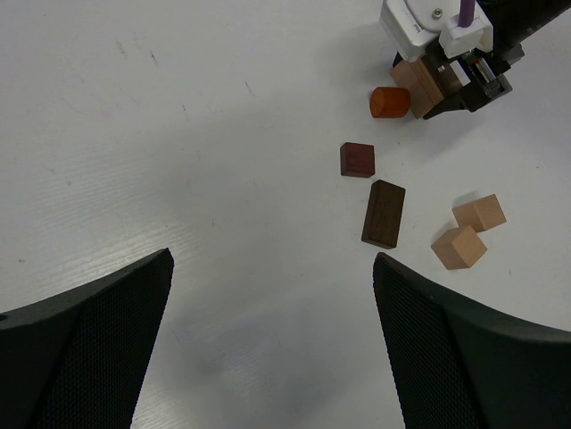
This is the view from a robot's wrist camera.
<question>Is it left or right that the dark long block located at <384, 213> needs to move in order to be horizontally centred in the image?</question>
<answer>left</answer>
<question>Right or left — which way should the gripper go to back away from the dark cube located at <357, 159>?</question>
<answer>left</answer>
